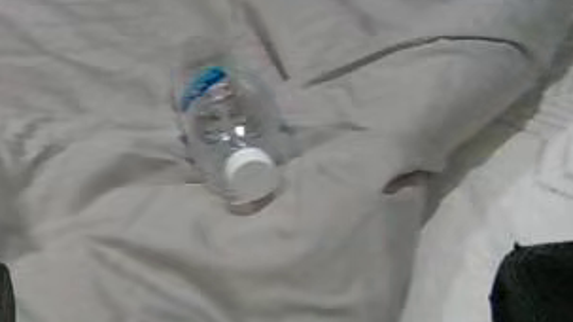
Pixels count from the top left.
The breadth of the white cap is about 3 centimeters.
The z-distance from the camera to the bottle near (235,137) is 47 centimeters.
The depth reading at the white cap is 44 centimeters.
